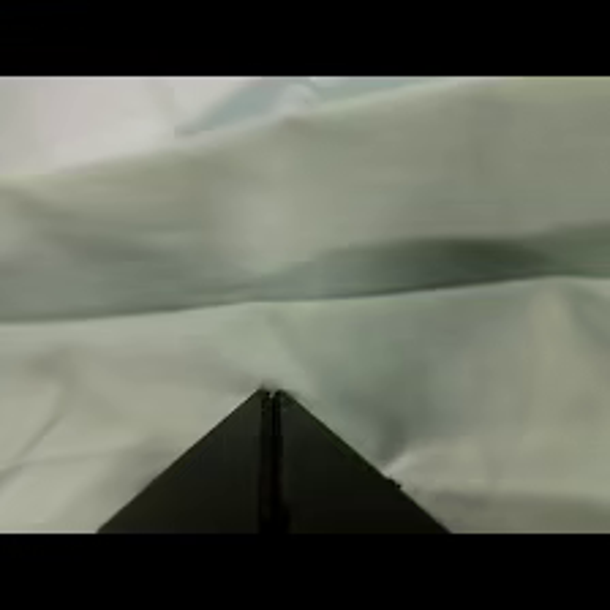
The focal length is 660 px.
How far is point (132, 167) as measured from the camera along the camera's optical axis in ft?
0.690

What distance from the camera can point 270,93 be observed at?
0.246m

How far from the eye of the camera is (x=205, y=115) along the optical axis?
233mm

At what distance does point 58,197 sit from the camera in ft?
0.660

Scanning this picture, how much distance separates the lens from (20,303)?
20.4 centimetres

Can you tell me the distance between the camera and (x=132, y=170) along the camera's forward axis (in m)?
0.210

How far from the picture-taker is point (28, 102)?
7.69 inches

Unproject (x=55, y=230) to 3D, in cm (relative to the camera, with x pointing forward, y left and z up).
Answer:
(20.3, 7.1, 2.7)

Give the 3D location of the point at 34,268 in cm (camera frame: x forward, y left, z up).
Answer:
(20.2, 7.7, 1.5)

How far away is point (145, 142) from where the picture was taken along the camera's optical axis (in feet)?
0.719

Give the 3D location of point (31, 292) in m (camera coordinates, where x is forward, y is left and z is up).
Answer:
(0.205, 0.079, 0.007)

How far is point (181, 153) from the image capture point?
0.689ft
